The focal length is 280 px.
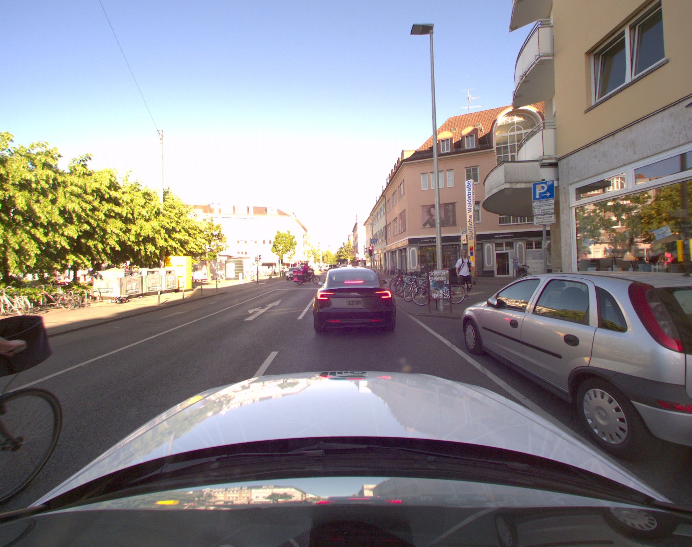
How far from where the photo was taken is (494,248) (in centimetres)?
2505

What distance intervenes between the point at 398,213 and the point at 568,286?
96.8 ft

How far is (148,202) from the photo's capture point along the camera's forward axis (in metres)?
18.3

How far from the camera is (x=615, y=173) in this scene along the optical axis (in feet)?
22.7

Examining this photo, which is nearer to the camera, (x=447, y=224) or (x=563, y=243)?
(x=563, y=243)

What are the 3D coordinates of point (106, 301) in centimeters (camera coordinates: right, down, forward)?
(-1203, 137, 1406)

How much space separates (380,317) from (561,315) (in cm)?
331

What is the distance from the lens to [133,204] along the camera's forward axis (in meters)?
15.7

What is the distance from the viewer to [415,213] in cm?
2709

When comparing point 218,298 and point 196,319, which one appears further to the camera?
point 218,298

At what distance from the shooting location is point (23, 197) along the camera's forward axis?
33.4 feet

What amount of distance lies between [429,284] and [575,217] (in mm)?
4447

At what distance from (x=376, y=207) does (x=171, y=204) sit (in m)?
33.1

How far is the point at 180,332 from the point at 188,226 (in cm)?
1653

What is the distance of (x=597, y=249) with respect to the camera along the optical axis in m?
8.34

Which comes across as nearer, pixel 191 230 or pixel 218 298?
pixel 218 298

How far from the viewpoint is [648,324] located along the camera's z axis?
2166 millimetres

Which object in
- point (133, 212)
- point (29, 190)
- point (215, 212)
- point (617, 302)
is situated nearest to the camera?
point (617, 302)

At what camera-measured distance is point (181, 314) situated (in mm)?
10200

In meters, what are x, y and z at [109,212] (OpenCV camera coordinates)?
(-11.98, -3.08, 14.02)

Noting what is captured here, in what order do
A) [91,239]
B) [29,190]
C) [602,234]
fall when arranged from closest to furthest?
[602,234]
[29,190]
[91,239]

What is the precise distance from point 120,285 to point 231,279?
74.6 feet

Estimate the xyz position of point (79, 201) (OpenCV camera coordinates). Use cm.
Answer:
(-1191, -317, 1230)
